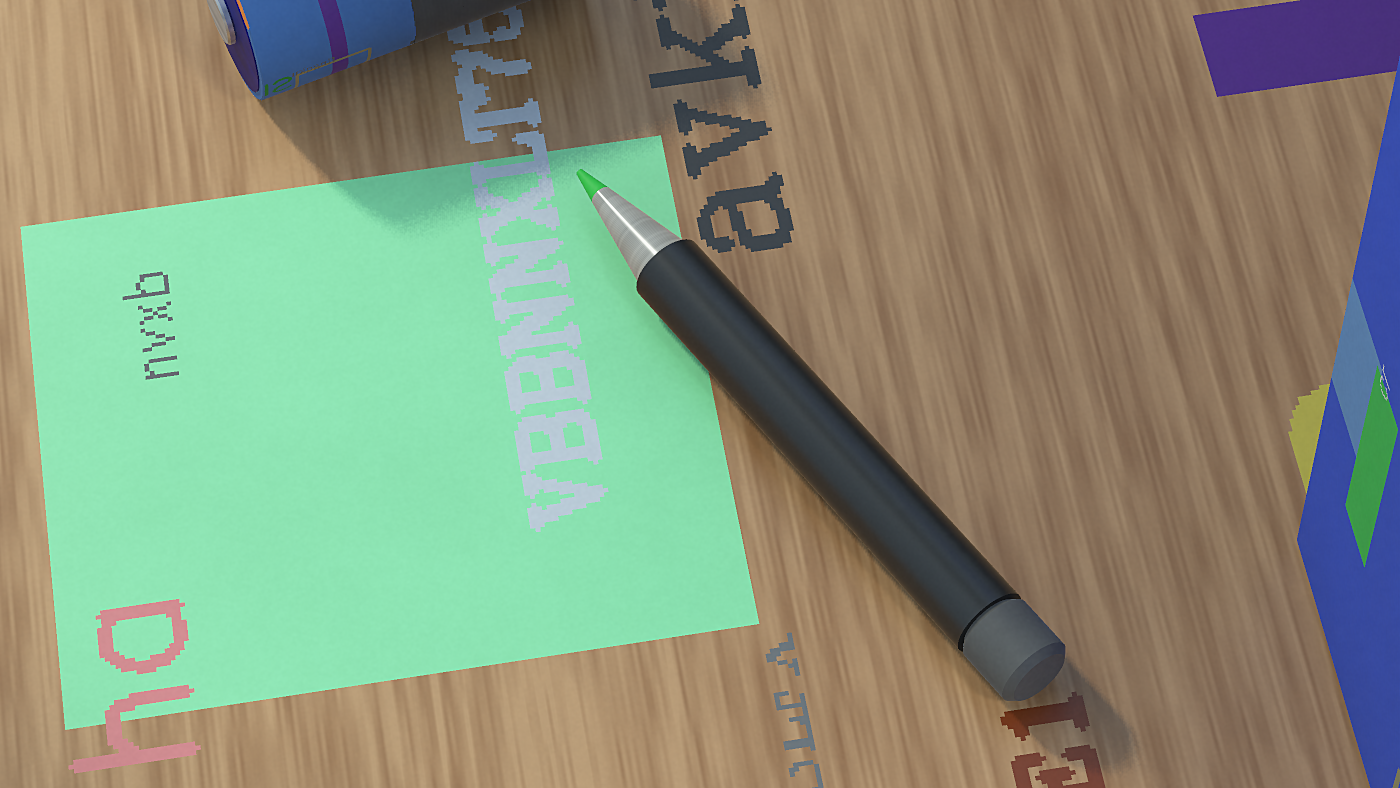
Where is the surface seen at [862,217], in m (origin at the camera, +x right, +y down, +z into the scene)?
(0.022, -0.024, 0.529)

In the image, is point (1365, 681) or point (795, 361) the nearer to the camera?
point (1365, 681)

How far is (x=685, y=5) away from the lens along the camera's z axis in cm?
55.0

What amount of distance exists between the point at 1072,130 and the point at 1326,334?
0.151 ft

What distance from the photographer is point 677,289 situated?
51.2cm

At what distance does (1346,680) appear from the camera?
1.589 feet

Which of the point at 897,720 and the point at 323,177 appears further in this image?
the point at 323,177

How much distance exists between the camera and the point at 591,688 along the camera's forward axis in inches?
19.31

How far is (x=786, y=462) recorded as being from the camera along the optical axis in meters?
0.51

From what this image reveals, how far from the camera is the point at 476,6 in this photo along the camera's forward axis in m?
0.54

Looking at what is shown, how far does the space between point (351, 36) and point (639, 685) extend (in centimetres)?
10.0

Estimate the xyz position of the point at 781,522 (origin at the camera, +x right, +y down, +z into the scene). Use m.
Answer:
(0.010, 0.016, 0.503)

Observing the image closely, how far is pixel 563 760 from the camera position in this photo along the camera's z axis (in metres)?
0.48

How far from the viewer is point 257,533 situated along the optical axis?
504 mm

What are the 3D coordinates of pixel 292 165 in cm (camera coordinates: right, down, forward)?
(-5.5, -3.1, 53.6)

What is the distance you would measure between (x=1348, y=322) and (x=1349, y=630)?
0.142 ft

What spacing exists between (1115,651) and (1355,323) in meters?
0.06

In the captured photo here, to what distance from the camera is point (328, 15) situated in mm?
525

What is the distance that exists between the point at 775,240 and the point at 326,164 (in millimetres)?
62

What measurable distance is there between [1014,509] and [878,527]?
0.069ft
